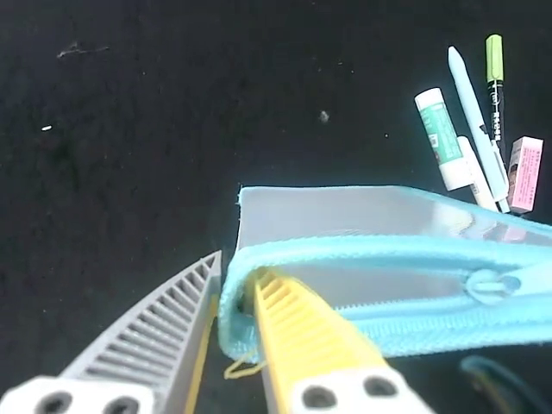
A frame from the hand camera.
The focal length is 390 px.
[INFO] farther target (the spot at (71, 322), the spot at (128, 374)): the spot at (71, 322)
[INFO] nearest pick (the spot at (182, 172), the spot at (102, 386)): the spot at (102, 386)
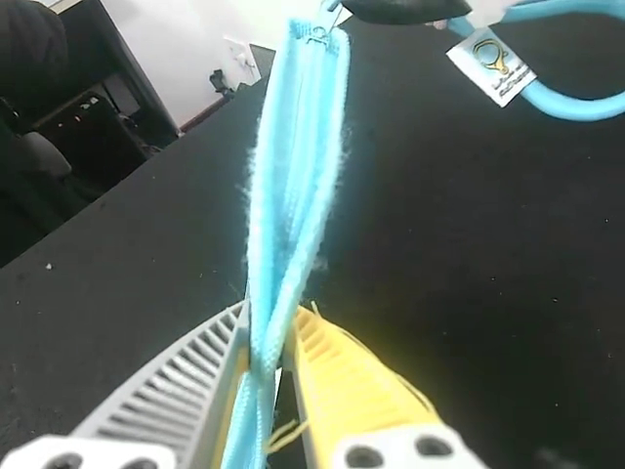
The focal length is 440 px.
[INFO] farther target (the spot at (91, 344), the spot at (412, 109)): the spot at (412, 109)
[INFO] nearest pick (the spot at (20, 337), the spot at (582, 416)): the spot at (582, 416)
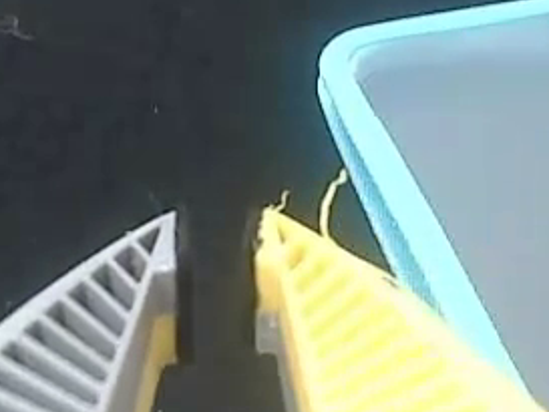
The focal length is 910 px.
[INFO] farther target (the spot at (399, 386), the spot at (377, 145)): the spot at (377, 145)
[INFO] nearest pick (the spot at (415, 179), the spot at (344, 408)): the spot at (344, 408)
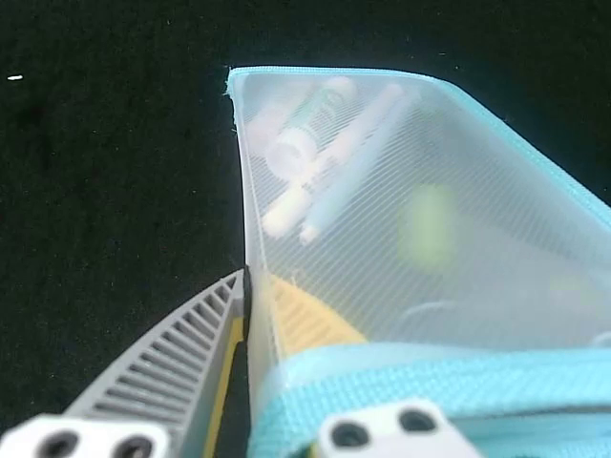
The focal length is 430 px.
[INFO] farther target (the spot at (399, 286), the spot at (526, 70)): the spot at (526, 70)
